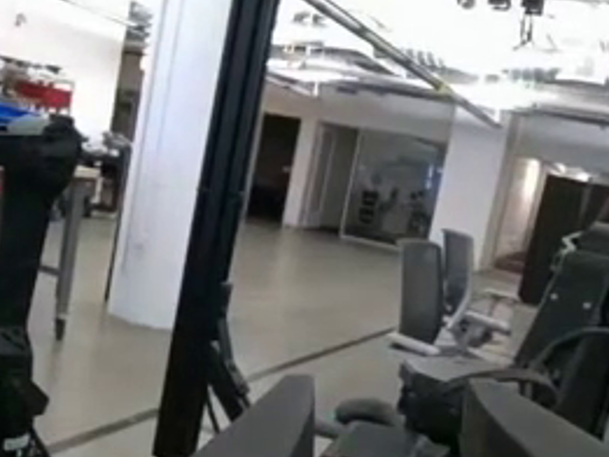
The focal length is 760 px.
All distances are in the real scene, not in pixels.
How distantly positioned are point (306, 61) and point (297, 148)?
0.615 meters

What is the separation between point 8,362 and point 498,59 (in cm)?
469.2

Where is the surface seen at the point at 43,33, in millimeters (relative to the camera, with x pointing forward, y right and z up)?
(5482, -1846, 1369)

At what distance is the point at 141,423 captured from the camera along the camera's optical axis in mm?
3114

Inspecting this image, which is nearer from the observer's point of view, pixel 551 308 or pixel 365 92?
pixel 551 308

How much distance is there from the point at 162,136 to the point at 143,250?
0.663 metres

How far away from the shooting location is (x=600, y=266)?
0.525 meters

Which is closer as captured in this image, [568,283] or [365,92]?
[568,283]

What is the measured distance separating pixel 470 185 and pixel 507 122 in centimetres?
49.2

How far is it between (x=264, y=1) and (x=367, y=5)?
4747 millimetres

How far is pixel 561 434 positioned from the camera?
8.2cm

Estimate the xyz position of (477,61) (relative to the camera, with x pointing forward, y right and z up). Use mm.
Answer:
(5099, 1152, 1103)

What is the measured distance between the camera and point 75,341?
4.056 m

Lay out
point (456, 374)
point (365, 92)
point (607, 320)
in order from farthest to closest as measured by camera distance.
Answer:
point (365, 92), point (607, 320), point (456, 374)

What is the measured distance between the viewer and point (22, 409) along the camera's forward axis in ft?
2.793

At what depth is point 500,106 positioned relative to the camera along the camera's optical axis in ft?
16.838

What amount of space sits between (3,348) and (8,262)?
96mm

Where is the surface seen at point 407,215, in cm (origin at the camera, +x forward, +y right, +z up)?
(552.8, 74.9, 8.6)

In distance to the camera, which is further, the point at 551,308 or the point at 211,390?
the point at 211,390

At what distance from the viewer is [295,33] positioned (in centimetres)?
545.8

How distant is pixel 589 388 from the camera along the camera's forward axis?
20.16 inches

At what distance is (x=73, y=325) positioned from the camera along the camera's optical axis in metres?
4.336

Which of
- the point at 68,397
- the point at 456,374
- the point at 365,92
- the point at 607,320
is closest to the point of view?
the point at 456,374
